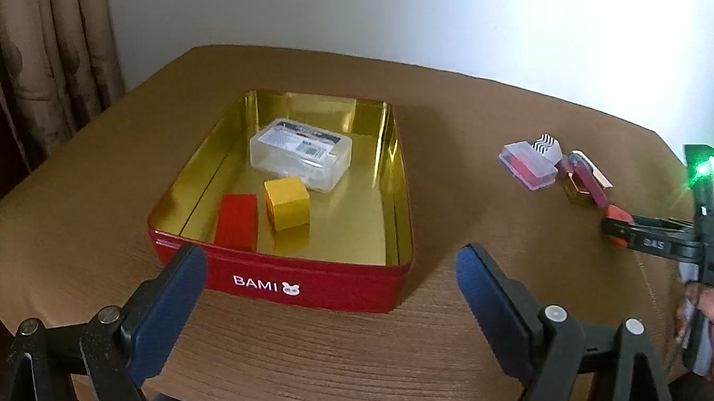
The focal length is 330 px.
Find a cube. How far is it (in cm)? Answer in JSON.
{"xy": [288, 203], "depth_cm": 29.1}
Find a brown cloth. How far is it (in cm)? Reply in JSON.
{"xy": [412, 381], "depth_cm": 20.1}
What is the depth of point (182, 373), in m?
0.187
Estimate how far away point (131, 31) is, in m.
0.726
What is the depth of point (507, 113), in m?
0.566
